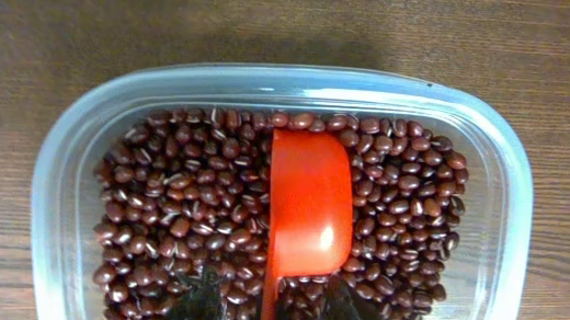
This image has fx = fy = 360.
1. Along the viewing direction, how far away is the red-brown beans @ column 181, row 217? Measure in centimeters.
13.0 cm
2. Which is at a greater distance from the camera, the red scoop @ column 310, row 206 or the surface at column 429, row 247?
the surface at column 429, row 247
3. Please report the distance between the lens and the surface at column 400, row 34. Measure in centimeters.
18.5 cm
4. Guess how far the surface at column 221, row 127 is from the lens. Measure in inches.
5.1 in
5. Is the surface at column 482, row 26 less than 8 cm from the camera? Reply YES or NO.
NO
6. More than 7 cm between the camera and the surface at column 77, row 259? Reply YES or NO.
YES
